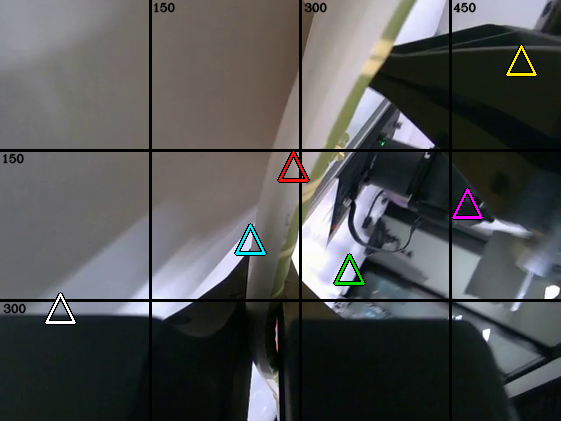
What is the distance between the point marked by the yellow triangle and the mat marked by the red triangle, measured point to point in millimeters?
roughly 95 millimetres

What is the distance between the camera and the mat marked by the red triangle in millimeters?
roughly 63 millimetres

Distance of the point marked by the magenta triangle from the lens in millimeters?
roughly 359 millimetres

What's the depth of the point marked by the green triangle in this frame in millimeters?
roughly 750 millimetres

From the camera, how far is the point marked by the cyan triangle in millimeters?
roughly 233 millimetres

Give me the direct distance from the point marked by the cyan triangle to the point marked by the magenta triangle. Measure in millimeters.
roughly 252 millimetres

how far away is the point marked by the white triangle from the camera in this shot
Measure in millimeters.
roughly 118 millimetres

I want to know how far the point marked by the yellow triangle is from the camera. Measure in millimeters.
roughly 107 millimetres

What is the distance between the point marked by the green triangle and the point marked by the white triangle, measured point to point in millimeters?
roughly 677 millimetres

